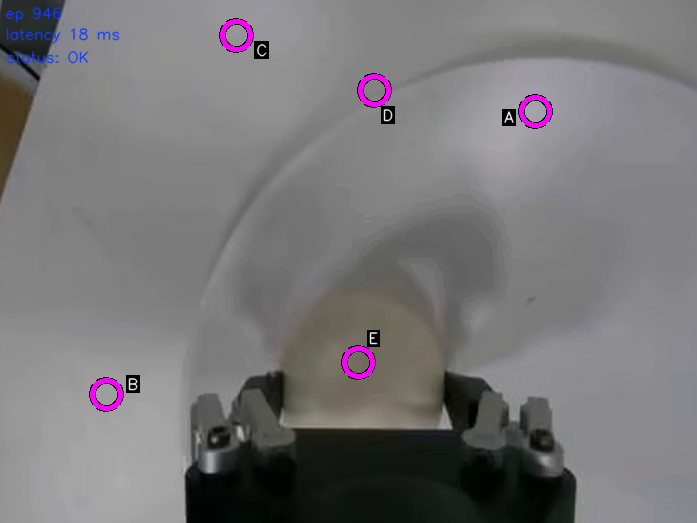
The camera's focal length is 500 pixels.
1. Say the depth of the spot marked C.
24 centimetres.
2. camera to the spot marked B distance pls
25 centimetres.
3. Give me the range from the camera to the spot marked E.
23 centimetres.
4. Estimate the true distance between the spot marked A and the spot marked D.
8 centimetres.
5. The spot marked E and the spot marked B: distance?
13 centimetres.
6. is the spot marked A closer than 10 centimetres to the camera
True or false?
False.
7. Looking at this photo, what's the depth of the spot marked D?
24 centimetres.
